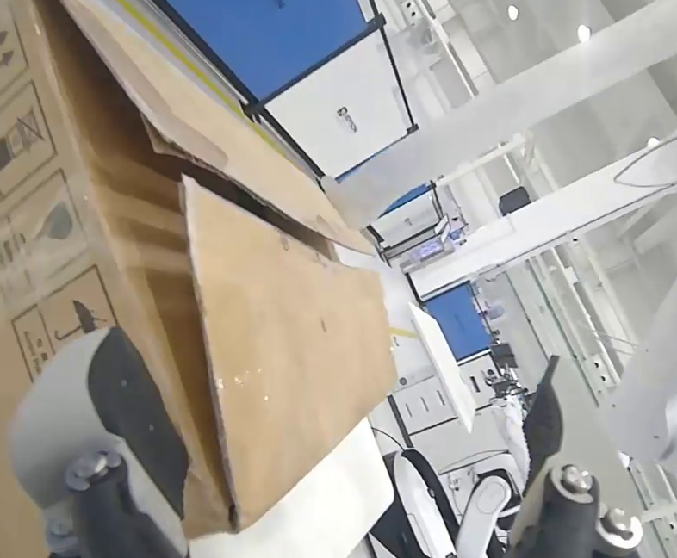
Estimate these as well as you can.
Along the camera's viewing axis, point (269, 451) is 0.15 meters out.
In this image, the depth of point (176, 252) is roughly 0.16 meters.
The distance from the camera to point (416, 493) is 1.78 meters.
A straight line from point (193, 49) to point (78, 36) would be 2.85 meters long.
